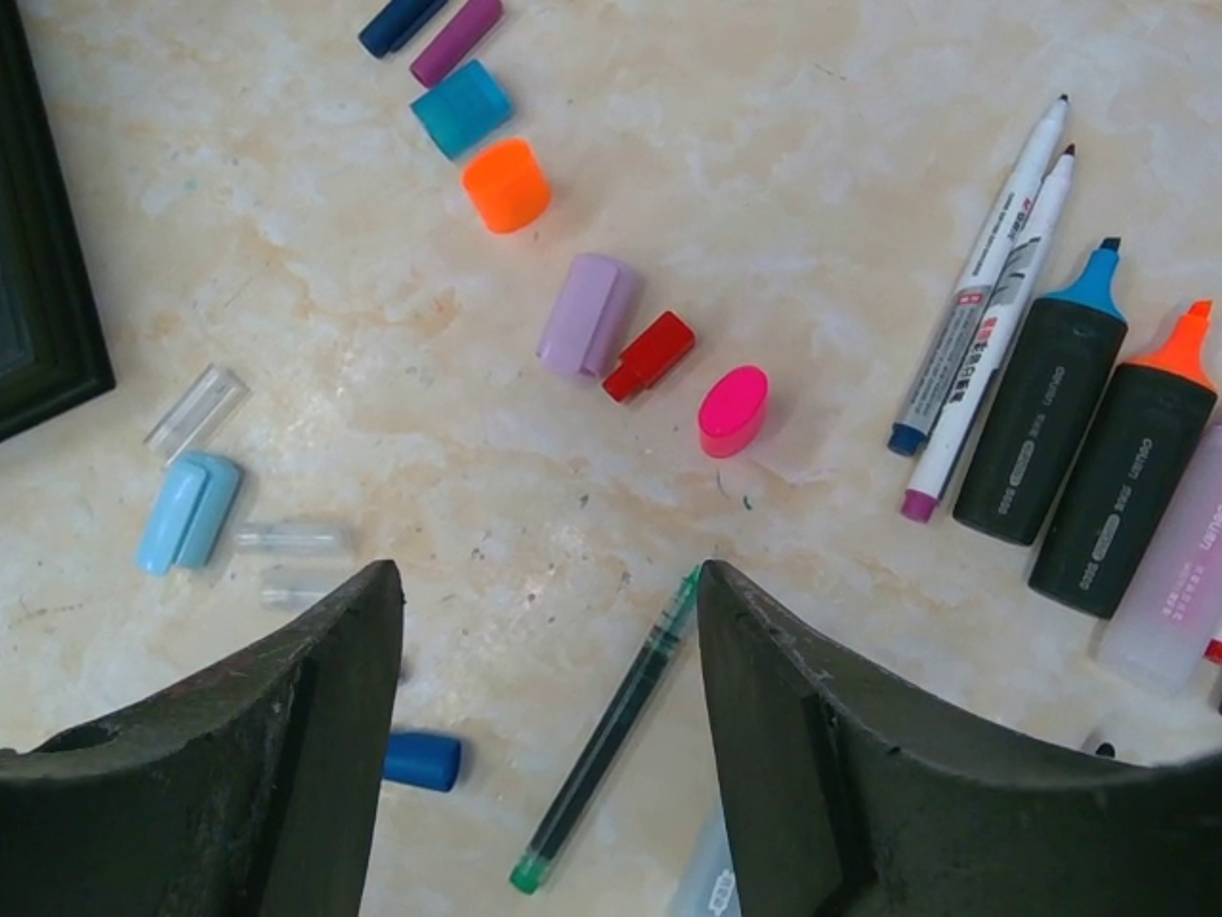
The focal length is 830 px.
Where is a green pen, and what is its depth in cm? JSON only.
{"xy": [671, 625], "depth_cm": 26.3}
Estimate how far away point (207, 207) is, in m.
0.330
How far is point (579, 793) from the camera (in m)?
0.258
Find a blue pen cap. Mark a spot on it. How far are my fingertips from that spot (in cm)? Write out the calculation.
Where the fingertips would meet: pixel (551, 578), depth ≈ 14.9 cm
Blue pen cap: pixel (463, 106), depth ≈ 30.2 cm
Ahead = object depth - fingertip depth = 30.2 - 14.9 = 15.3 cm
Right of the fingertips ≈ -3.7 cm
Down from the fingertips ≈ -15.2 cm
Total distance = √(ahead² + right² + down²) = √(15.3² + (-3.7)² + (-15.2)²) = 21.9 cm
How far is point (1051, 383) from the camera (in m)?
0.246
